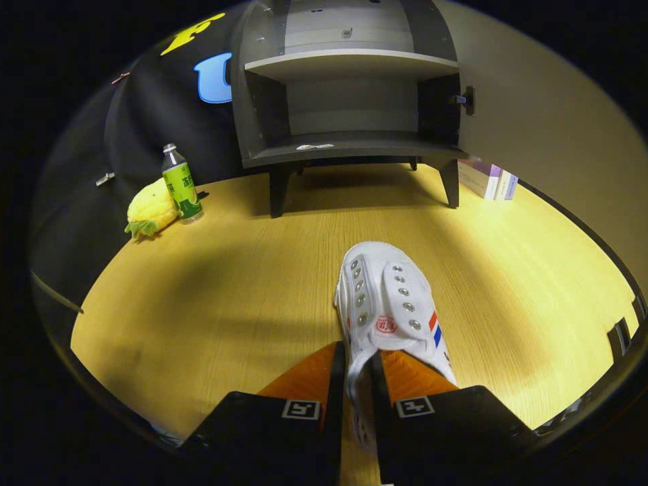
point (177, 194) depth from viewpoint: 37.4cm.
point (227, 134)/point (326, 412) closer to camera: Point (326, 412).
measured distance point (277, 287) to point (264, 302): 2.6cm.
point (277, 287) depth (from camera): 24.2cm.
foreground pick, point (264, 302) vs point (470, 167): Point (264, 302).
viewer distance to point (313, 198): 41.9cm.
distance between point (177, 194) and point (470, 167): 64.4cm.
